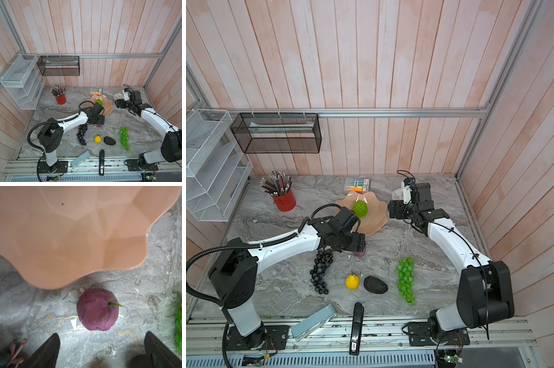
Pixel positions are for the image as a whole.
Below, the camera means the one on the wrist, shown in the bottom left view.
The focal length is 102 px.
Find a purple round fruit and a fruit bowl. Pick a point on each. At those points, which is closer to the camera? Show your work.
Purple round fruit: pixel (98, 309), depth ≈ 12.1 cm
Fruit bowl: pixel (47, 271), depth ≈ 9.8 cm
Compare the depths: 9.8 < 12.1
Closer to the camera: fruit bowl
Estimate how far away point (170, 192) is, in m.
0.12
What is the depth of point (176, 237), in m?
0.21
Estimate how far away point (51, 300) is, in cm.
15.3
